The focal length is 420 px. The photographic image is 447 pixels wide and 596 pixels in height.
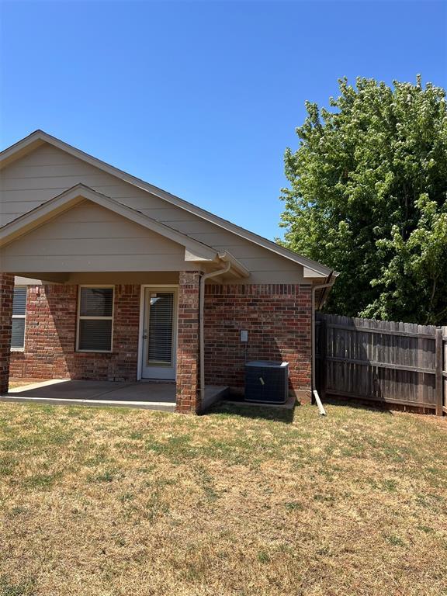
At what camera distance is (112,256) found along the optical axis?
23.5ft

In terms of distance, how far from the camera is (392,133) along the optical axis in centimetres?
1493

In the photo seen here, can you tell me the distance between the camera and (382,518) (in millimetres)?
3574

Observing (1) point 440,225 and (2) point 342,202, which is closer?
(1) point 440,225

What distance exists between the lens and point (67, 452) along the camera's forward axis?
15.9ft

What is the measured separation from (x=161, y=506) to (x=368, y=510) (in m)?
1.81

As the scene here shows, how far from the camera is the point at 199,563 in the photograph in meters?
2.83

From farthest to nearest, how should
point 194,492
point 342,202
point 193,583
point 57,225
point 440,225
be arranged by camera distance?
1. point 342,202
2. point 440,225
3. point 57,225
4. point 194,492
5. point 193,583

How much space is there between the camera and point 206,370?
891 cm

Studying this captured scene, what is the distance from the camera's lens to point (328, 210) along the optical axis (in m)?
16.5

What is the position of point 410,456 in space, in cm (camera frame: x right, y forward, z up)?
(237, 534, -201)

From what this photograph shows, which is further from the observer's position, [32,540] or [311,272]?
[311,272]

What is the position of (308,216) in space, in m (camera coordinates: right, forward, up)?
(3.45, 17.14, 3.33)

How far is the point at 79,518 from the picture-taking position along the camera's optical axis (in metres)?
3.37

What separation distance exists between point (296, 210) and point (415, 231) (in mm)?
7051

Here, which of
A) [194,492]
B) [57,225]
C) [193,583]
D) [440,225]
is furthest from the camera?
[440,225]

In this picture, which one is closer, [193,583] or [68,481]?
[193,583]

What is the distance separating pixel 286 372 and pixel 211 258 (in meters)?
2.72

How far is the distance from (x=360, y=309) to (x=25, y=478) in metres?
13.4

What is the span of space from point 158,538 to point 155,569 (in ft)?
1.23

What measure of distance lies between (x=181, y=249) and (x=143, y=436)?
2.97 meters

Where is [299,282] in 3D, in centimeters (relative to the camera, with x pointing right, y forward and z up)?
(157, 865, 33)

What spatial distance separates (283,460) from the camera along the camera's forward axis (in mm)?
4844
